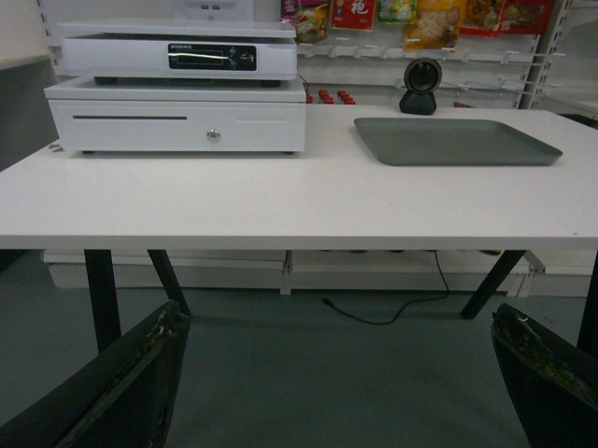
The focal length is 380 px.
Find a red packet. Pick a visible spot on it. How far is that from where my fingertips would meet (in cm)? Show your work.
Where the fingertips would meet: pixel (339, 317), depth: about 10.0 cm
Red packet: pixel (349, 14), depth: about 128.5 cm
Forward = object depth - fingertip depth = 128.5 - 10.0 = 118.5 cm
Right of the fingertips: about 13.9 cm
Down from the fingertips: about -76.9 cm
Straight-line distance = sqrt(forward^2 + right^2 + down^2) = sqrt(118.5^2 + 13.9^2 + (-76.9)^2) = 141.9 cm
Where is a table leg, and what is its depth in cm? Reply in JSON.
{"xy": [98, 260], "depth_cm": 67.6}
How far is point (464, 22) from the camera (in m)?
1.307
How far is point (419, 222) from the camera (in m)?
0.475
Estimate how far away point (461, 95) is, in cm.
146.1
